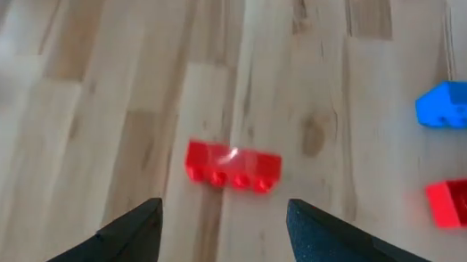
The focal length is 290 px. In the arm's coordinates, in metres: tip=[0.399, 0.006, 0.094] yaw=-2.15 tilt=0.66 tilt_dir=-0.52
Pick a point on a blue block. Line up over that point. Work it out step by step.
Blue block: at (452, 106)
Where the gripper would land: (224, 233)
Error right in the image: about 0.160 m
Error up in the image: about 0.083 m
Image right, in the arm's axes = (cos(yaw), sin(yaw)) = (cos(-2.15), sin(-2.15)) = (-0.547, -0.837)
Image up, in the arm's axes = (-sin(yaw), cos(yaw)) = (0.837, -0.547)
Move = error right * image right + error up * image up = 0.160 * (-0.547, -0.837) + 0.083 * (0.837, -0.547) = (-0.018, -0.179) m
Goal = tip + move = (0.399, 0.006) + (-0.018, -0.179) = (0.381, -0.173) m
Distance to move = sqrt((-0.018)^2 + (-0.179)^2) = 0.180 m
Already lined up (within 0.02 m)? 0.180 >= 0.02, so no
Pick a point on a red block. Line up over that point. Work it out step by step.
Red block: at (224, 165)
Where the gripper would land: (224, 233)
Error right in the image: about 0.000 m
Error up in the image: about 0.042 m
Image right, in the arm's axes = (cos(yaw), sin(yaw)) = (cos(-2.15), sin(-2.15)) = (-0.547, -0.837)
Image up, in the arm's axes = (-sin(yaw), cos(yaw)) = (0.837, -0.547)
Move = error right * image right + error up * image up = 0.000 * (-0.547, -0.837) + 0.042 * (0.837, -0.547) = (0.035, -0.023) m
Goal = tip + move = (0.399, 0.006) + (0.035, -0.023) = (0.434, -0.017) m
Distance to move = sqrt(0.035^2 + (-0.023)^2) = 0.042 m
Already lined up (within 0.02 m)? 0.042 >= 0.02, so no
